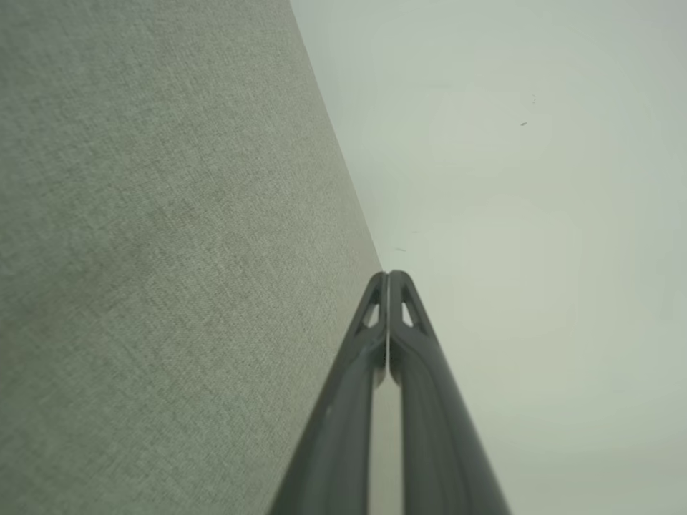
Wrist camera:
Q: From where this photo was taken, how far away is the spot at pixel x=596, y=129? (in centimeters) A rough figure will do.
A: 45 cm
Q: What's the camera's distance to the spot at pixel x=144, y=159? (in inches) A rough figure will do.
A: 7 in
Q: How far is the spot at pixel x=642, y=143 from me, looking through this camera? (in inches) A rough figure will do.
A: 17 in
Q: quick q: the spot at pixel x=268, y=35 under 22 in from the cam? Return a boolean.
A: true
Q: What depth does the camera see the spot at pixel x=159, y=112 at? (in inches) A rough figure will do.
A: 7 in
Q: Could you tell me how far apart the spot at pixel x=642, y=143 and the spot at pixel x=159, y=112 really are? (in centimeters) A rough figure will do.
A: 57 cm
